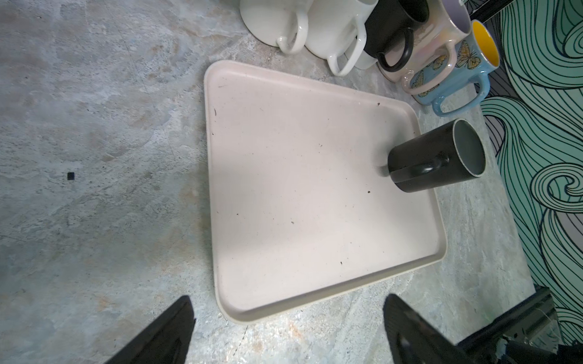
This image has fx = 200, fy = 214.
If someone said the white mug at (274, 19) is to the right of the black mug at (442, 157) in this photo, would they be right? no
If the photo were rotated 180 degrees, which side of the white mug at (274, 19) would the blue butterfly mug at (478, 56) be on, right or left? left
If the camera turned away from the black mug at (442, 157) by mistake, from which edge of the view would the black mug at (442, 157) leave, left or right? right
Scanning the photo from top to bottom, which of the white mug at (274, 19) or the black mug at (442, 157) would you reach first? the white mug
